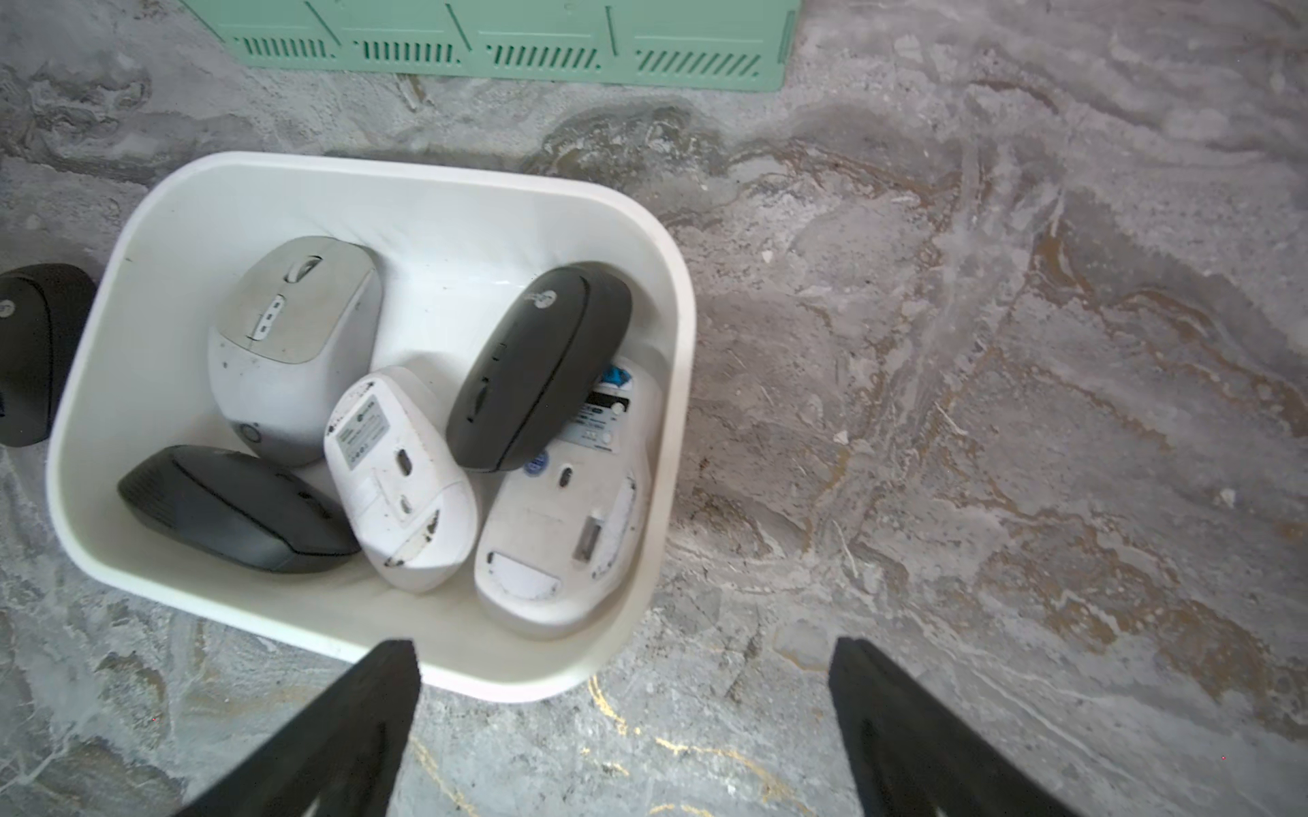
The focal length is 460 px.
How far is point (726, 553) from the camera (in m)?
0.20
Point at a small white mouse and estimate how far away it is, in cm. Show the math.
Position in the image: (400, 481)
Endpoints: (355, 383), (445, 580)
Apparent size = √((445 − 355)² + (580 − 383)²) = 217 px
True size ≈ 9.2 cm
Distance = focal length × true size / apparent size = 460 × 9.2 / 217 = 19.5 cm
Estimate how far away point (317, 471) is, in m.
0.23
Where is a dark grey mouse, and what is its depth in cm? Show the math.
Position in the image: (543, 369)
Endpoints: (470, 470), (604, 269)
Apparent size = √((604 − 470)² + (470 − 269)²) = 242 px
True size ≈ 9.2 cm
Distance = focal length × true size / apparent size = 460 × 9.2 / 242 = 17.5 cm
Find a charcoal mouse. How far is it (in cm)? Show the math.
Position in the image: (233, 508)
Endpoints: (222, 558), (261, 458)
Apparent size = √((261 − 222)² + (558 − 458)²) = 107 px
True size ≈ 4.2 cm
Distance = focal length × true size / apparent size = 460 × 4.2 / 107 = 18.1 cm
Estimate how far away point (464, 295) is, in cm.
23.8
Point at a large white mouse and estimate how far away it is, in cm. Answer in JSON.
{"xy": [567, 522], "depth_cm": 17.4}
